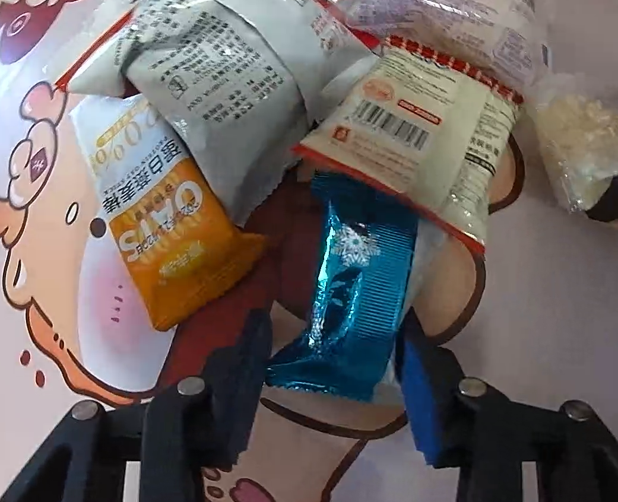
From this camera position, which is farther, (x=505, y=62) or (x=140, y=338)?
(x=140, y=338)

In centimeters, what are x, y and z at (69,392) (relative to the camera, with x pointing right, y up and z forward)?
(-11.2, -6.8, 13.4)

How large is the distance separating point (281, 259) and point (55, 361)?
0.399 feet

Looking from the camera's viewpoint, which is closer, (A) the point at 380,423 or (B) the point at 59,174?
(A) the point at 380,423

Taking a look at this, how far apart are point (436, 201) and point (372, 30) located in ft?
0.272

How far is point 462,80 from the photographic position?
11.9cm

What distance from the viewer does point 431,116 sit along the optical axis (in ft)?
0.382

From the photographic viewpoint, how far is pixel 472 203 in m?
0.111

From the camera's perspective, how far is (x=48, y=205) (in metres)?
0.151

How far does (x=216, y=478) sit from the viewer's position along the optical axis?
12.4 centimetres

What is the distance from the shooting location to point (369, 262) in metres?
0.108

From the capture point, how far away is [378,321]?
0.106 meters

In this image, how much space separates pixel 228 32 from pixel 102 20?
0.059 meters

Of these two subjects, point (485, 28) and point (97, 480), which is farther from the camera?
point (485, 28)

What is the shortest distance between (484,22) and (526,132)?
0.177 ft

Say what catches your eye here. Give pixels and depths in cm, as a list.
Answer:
- shiny blue foil snack packet (358, 280): 10.8 cm

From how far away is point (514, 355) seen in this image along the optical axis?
122 millimetres

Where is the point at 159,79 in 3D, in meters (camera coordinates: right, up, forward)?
(-0.049, 0.054, 0.102)
